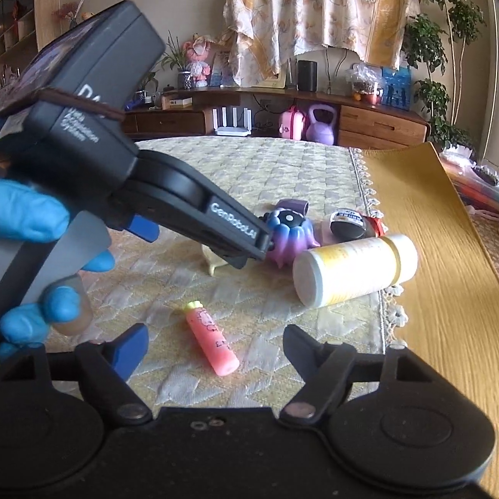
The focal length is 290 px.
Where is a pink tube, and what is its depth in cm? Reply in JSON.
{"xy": [213, 338], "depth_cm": 18.3}
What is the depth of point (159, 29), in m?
1.633
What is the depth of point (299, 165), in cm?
45.1
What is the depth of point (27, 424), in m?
0.044
